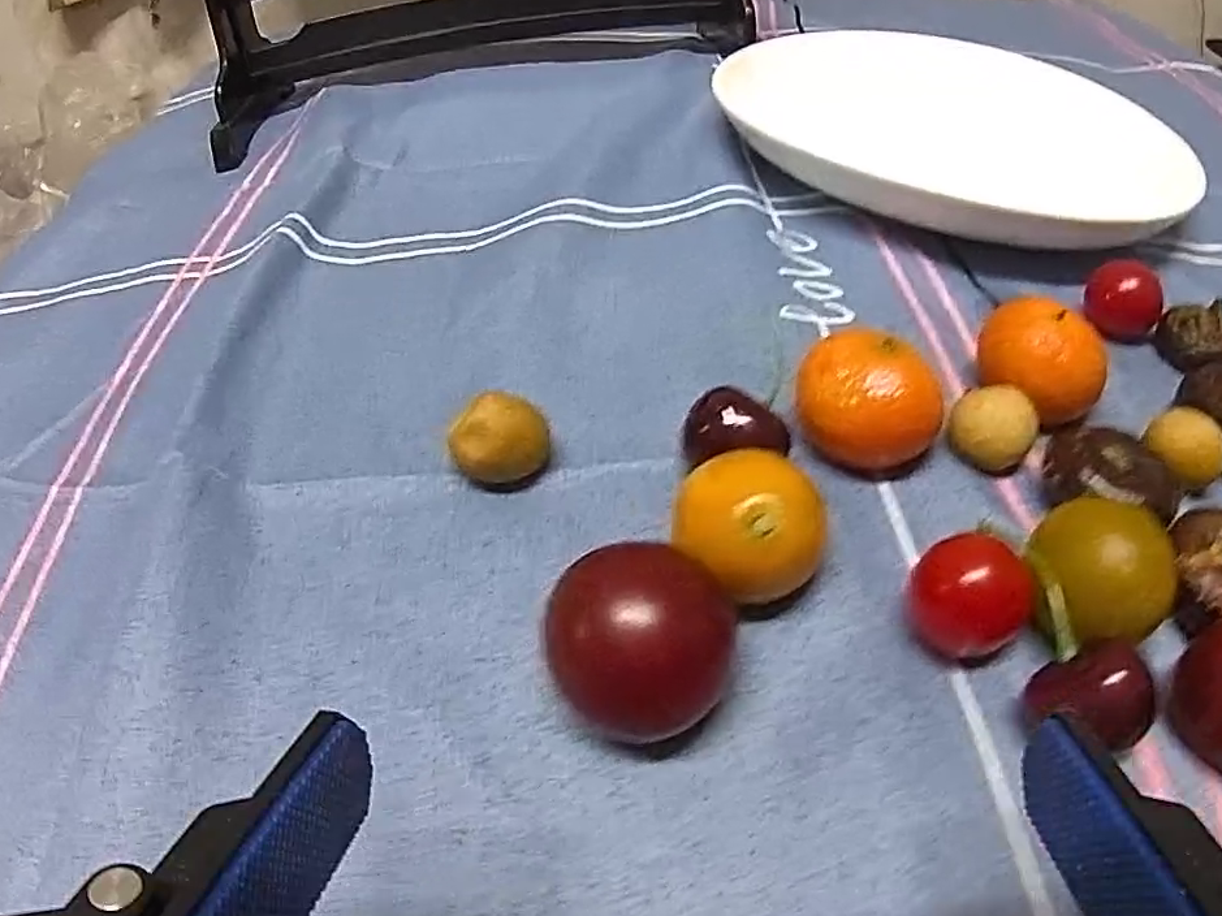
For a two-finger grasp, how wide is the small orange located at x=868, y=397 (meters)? Just about 0.042 m.
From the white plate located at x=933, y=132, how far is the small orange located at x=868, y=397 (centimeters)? Estimated: 25.9 cm.
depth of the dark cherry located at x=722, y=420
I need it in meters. That's 0.208 m.
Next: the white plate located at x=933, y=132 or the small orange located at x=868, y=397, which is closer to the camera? That would be the small orange.
